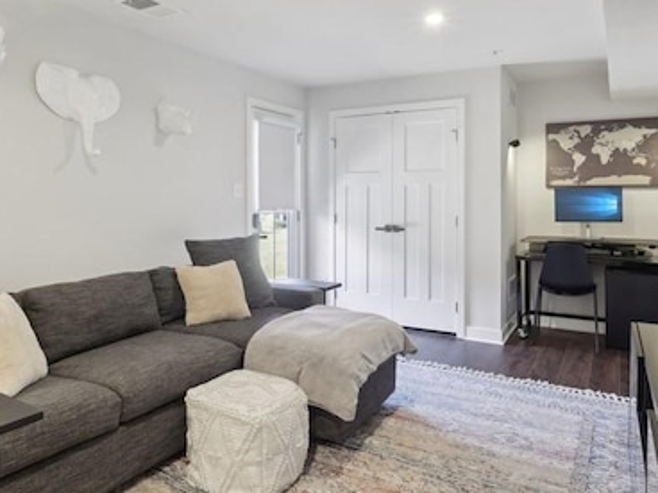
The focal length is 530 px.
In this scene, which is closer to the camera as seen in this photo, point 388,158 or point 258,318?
point 258,318

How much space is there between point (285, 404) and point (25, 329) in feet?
3.92

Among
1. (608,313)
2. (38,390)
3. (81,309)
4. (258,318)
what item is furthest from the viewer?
(608,313)

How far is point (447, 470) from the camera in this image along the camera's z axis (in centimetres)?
262

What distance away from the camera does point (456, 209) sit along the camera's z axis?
489cm

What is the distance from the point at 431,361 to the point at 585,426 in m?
1.28

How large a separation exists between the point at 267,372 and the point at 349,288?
272 centimetres

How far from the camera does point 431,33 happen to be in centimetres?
357

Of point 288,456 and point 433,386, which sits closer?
point 288,456

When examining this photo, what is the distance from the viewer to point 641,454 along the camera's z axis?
279 centimetres

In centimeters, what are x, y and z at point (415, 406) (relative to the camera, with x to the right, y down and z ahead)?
(51, 96, 336)

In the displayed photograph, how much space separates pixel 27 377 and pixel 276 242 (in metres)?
3.15

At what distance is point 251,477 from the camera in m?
2.28

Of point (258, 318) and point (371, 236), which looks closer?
point (258, 318)

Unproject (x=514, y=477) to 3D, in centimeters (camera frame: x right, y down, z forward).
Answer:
(83, 104, 257)

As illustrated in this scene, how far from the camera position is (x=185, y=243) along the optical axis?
3788mm

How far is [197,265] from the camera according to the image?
3598 millimetres

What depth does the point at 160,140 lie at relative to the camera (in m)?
3.64

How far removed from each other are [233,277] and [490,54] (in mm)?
2671

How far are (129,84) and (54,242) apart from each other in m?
1.16

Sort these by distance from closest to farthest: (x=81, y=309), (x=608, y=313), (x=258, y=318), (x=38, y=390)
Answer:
(x=38, y=390), (x=81, y=309), (x=258, y=318), (x=608, y=313)

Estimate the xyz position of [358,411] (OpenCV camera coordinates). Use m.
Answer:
(0.14, 0.85, 2.85)

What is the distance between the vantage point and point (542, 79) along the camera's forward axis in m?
5.25
